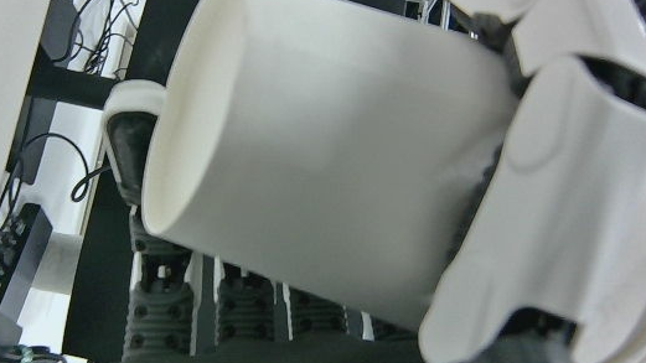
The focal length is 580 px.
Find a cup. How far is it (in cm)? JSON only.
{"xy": [330, 128], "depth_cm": 10.4}
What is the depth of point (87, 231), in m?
0.648
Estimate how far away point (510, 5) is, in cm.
10.6
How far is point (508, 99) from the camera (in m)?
0.102
